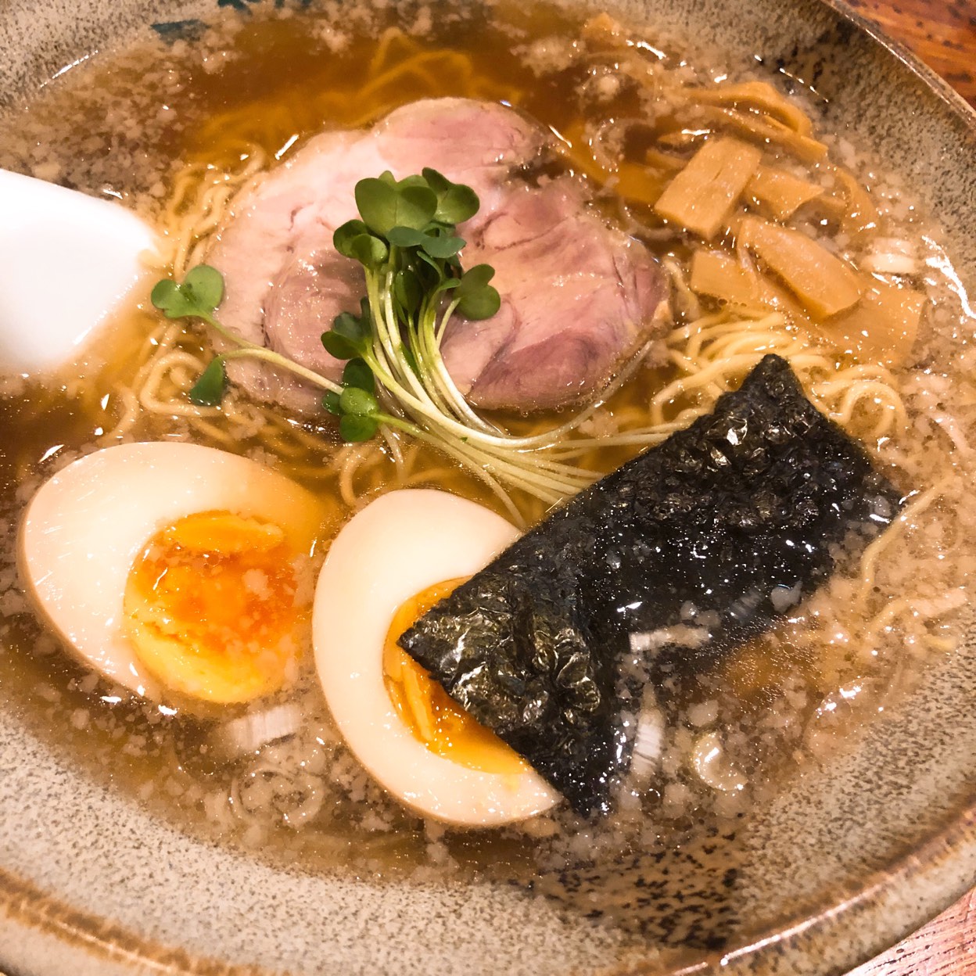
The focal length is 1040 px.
estimated width of the soft-boiled egg half at 392,681	4 cm
distance from camera to the pork slice at 322,201	20 cm
the sliced chashu pork major axis length	8 cm
the nori seaweed sheet_width	3 cm
the nori seaweed sheet actual length	7 cm
